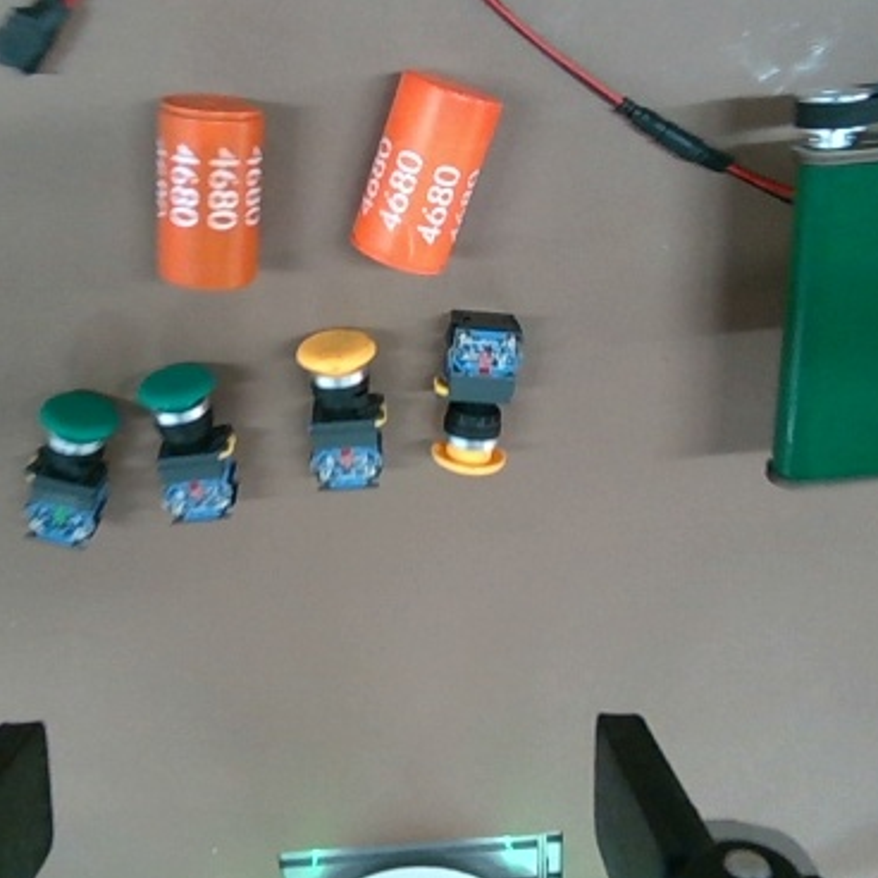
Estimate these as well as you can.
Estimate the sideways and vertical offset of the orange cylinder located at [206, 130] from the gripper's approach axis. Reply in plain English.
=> The alignment correction needed for the orange cylinder located at [206, 130] in gripper coordinates is 6.5 centimetres to the left and 15.1 centimetres up.
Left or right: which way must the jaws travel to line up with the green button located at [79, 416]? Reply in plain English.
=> Going by the photo, left.
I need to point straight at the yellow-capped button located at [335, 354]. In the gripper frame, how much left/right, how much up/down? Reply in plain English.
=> Go 1.5 centimetres to the left and 5.4 centimetres up.
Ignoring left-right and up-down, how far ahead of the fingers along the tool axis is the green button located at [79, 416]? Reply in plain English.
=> About 30.3 centimetres along the axis.
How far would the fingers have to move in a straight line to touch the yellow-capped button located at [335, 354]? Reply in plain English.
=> About 29.6 centimetres.
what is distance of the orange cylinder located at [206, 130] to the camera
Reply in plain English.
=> Its depth is about 38.6 centimetres.
